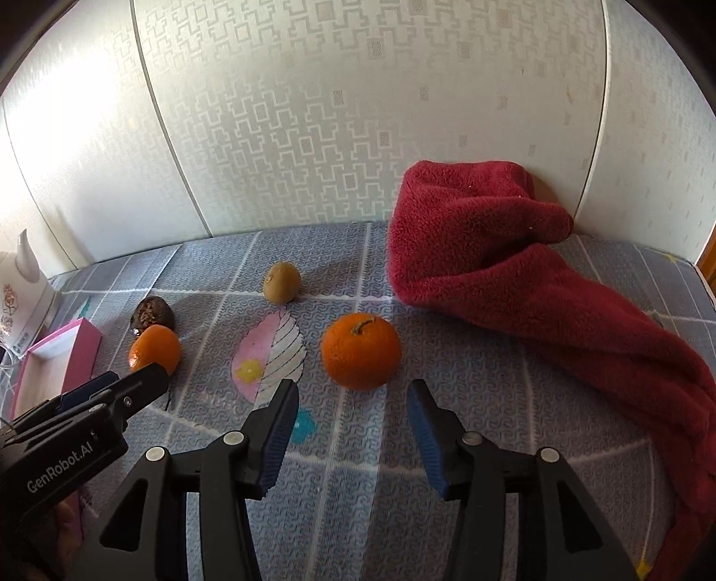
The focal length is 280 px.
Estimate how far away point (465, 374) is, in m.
0.138
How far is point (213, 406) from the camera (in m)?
0.142
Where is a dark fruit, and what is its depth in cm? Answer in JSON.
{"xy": [152, 311], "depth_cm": 17.0}
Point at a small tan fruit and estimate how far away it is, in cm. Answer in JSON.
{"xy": [282, 283], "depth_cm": 17.2}
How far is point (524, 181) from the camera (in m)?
0.151
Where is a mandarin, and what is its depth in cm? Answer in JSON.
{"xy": [361, 351], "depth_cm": 12.1}
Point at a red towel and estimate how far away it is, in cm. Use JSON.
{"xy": [468, 233], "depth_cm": 12.6}
